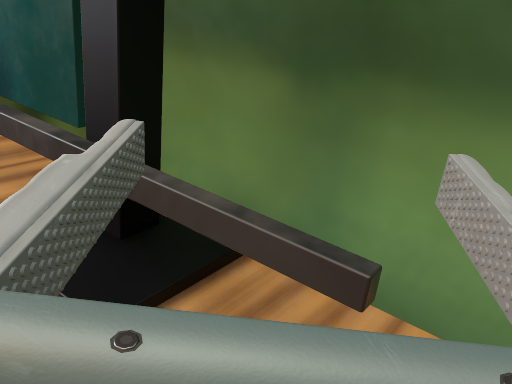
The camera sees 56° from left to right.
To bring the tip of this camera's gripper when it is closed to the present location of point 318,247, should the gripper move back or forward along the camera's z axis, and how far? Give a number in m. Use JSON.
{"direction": "forward", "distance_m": 0.074}

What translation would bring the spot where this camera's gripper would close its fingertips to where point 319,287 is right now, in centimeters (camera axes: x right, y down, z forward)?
(2.1, 6.9, 7.3)

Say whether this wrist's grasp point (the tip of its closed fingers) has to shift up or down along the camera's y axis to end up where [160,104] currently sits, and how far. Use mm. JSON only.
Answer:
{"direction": "up", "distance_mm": 68}

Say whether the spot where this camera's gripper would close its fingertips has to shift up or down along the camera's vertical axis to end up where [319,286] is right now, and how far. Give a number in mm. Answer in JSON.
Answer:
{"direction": "down", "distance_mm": 68}

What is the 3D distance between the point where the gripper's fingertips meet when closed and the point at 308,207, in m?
0.487

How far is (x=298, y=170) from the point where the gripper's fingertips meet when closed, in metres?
0.477

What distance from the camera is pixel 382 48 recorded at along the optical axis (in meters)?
0.564

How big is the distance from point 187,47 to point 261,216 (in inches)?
20.12

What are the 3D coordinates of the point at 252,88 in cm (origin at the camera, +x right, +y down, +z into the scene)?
(-0.5, -15.0, 69.3)

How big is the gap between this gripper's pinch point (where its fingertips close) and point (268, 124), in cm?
49.3

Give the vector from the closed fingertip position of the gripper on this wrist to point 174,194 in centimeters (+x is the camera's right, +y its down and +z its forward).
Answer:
(-7.3, 1.4, 12.9)

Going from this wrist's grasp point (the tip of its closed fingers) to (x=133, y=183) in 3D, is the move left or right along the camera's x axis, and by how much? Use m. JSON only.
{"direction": "left", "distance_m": 0.066}

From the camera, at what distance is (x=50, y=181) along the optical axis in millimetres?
142

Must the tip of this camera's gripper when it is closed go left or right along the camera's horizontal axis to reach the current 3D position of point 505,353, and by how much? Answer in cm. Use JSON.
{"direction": "right", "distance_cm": 2.4}

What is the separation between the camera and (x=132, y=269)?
41.5 centimetres

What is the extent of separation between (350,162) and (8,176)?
0.436m

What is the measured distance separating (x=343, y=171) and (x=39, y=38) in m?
0.608

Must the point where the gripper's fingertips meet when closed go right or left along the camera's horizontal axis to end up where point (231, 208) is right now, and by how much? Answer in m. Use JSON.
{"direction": "left", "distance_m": 0.032}

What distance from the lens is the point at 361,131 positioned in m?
0.608

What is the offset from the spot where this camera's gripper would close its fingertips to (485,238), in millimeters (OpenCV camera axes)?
(61, 28, -47)
